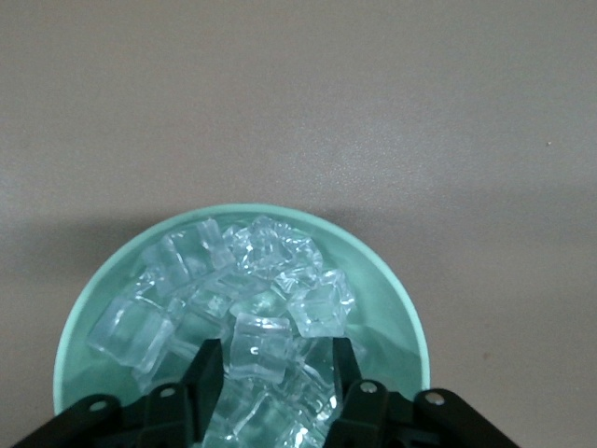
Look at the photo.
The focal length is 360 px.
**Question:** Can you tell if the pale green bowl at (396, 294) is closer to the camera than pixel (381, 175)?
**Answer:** yes

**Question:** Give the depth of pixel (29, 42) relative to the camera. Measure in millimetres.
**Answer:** approx. 170 mm

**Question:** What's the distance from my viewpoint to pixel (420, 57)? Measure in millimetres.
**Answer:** approx. 180 mm

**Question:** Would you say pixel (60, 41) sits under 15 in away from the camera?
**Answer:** yes

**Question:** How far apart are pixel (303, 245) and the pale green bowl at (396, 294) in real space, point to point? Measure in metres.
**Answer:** approx. 0.042 m

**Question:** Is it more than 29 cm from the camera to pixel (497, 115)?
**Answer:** no

